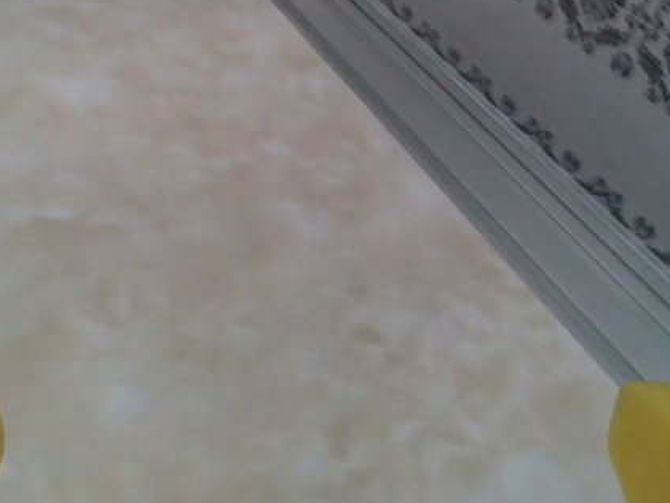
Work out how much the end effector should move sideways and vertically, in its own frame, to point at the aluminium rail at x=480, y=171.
right 10.0 cm and down 7.9 cm
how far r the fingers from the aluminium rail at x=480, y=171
28.1 cm
